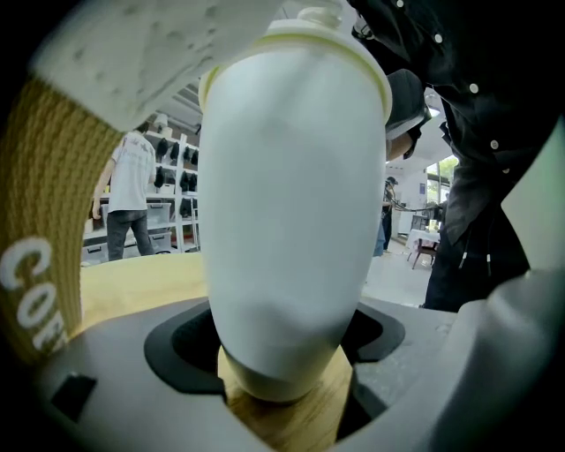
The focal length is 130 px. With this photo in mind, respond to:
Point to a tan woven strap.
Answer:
(34, 265)

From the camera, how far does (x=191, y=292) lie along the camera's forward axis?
0.609 feet

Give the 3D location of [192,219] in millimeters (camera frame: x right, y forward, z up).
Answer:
(-1502, 1988, 123)

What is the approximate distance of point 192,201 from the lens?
1.96 meters

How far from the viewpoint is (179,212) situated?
1757mm

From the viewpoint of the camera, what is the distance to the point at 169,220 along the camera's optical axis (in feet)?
5.20

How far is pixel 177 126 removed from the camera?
5.991 feet

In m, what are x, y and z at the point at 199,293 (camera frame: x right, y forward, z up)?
(-0.136, 0.188, -0.111)

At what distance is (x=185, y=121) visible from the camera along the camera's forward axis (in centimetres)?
184.4

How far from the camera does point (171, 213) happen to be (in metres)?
1.70

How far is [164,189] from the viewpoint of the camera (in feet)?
4.89
